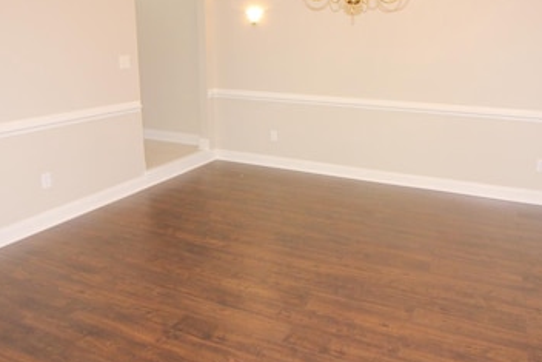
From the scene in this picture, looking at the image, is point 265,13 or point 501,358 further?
point 265,13

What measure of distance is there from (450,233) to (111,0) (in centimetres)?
362

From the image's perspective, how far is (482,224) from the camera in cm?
378

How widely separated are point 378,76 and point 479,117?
3.66 ft

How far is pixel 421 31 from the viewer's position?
14.0ft

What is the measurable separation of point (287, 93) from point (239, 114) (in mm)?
731

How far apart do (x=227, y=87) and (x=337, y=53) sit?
1.53 meters

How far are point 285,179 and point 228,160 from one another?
3.42 ft

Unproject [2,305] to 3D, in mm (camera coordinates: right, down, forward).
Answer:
(-1564, 719, 2820)

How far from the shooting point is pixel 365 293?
2.84m

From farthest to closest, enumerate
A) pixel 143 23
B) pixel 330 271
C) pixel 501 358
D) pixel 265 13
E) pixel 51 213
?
pixel 143 23, pixel 265 13, pixel 51 213, pixel 330 271, pixel 501 358

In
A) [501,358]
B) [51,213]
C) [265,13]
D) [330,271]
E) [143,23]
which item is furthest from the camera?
[143,23]

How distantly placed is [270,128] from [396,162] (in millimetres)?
1585

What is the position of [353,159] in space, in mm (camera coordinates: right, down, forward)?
(953, -255, 5002)

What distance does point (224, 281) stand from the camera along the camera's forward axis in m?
3.02

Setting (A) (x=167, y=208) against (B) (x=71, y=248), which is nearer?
(B) (x=71, y=248)

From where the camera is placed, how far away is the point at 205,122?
5723 mm

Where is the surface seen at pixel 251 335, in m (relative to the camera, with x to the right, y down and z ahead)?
(-0.09, 0.82, 2.50)

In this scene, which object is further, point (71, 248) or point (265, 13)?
point (265, 13)

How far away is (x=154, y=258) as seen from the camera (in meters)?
3.34

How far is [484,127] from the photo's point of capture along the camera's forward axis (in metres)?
4.24

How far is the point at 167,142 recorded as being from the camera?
632cm

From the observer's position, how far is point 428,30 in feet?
13.9
